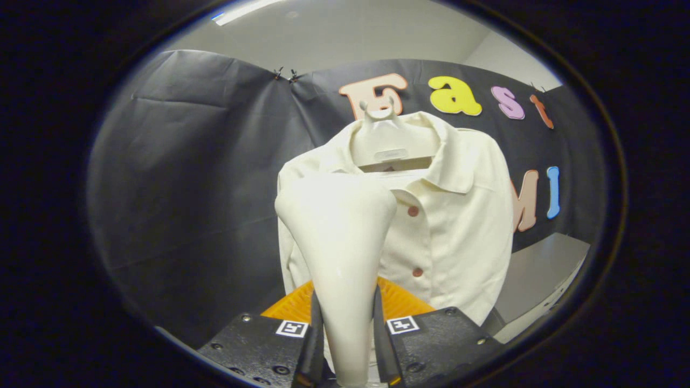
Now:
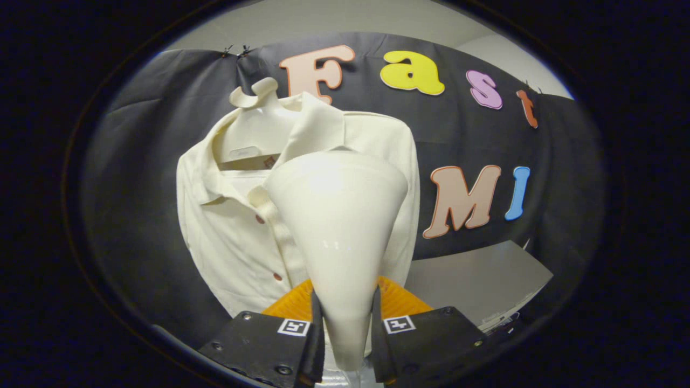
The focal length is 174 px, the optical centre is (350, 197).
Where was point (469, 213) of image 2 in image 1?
[521, 216]
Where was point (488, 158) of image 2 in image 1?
[526, 164]
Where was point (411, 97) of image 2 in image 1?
[460, 120]
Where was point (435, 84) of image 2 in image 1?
[474, 105]
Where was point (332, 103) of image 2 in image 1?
hidden
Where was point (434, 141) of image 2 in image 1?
hidden
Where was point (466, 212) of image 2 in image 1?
[518, 215]
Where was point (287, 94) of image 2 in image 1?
[357, 118]
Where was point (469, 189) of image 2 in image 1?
[518, 195]
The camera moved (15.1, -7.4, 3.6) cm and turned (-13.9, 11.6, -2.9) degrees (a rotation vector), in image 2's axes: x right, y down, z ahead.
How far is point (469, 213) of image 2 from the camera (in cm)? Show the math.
Same point in image 1: (521, 216)
Lens distortion: too large to triangulate
Depth ~ 56.6 cm
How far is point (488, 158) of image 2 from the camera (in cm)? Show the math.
Same point in image 1: (526, 164)
Lens distortion: too large to triangulate
Depth ~ 50.1 cm
